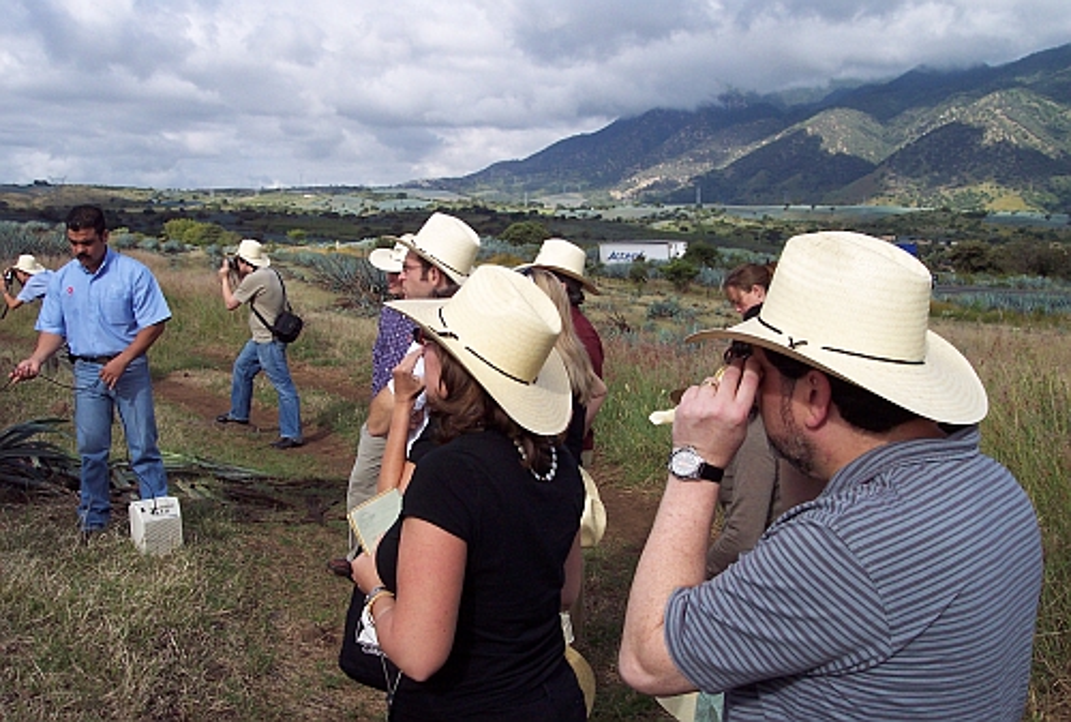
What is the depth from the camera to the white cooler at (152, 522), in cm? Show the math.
Edge pixels: (157, 497), (157, 555)
Physical size across the view ≈ 31.4 cm
Size in the image = 555 - 497 = 58 px
Focal length ≈ 980 px
Distance from the camera = focal length * physical size / size in the image = 980 * 31.4 / 58 = 530.6 cm
